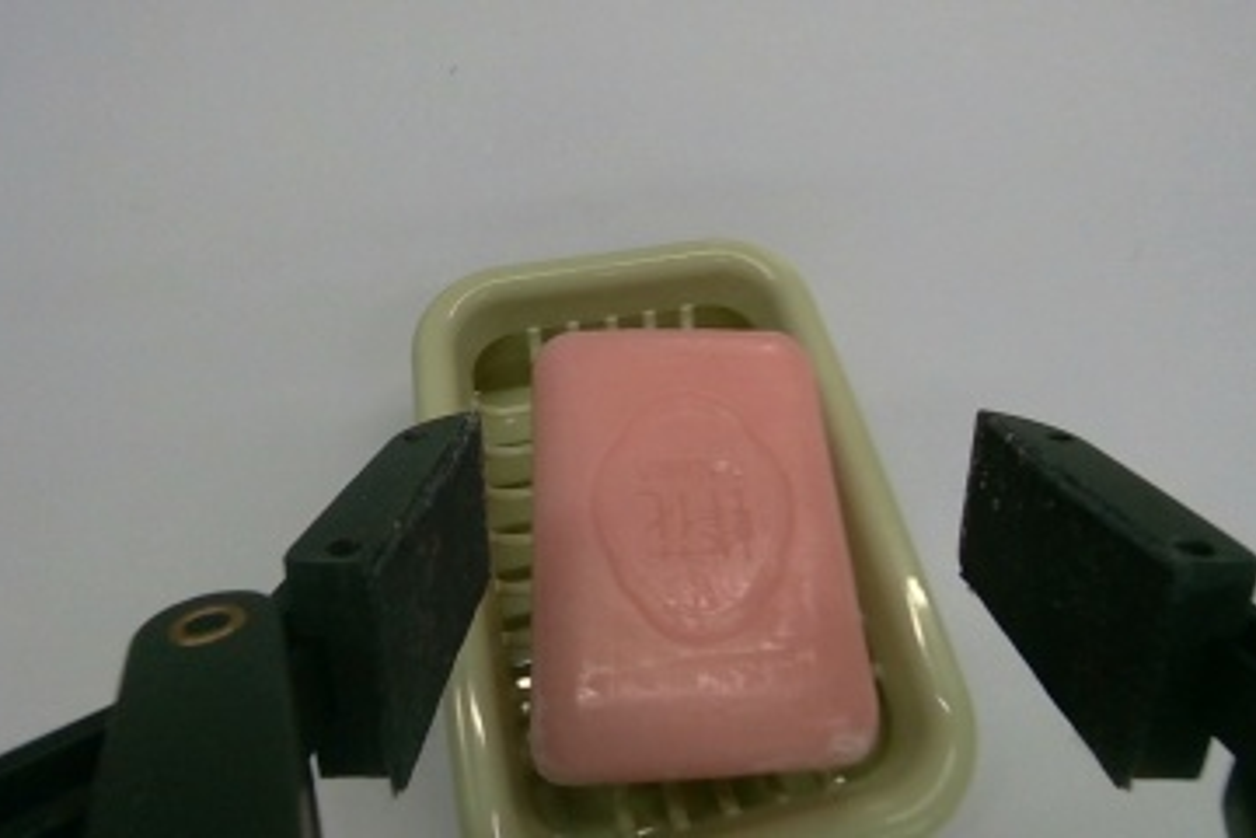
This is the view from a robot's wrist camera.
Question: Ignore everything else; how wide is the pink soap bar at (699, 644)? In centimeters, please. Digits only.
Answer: 5.1

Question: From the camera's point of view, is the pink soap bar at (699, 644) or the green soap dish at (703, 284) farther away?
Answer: green soap dish

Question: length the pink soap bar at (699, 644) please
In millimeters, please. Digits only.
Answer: 73

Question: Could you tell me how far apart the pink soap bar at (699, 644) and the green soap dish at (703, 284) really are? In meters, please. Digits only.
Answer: 0.085

